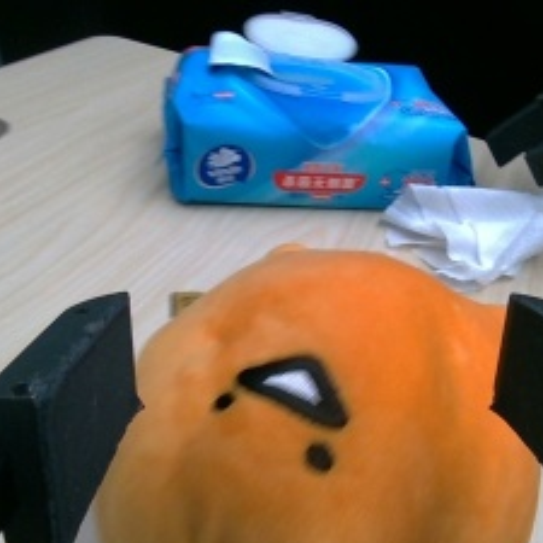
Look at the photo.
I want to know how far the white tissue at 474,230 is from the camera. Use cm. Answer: 31.5
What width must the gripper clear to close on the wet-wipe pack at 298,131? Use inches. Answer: 4.0
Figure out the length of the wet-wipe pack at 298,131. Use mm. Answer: 187
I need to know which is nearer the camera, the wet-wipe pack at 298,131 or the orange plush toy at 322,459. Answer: orange plush toy
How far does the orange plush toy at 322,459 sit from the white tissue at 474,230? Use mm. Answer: 244
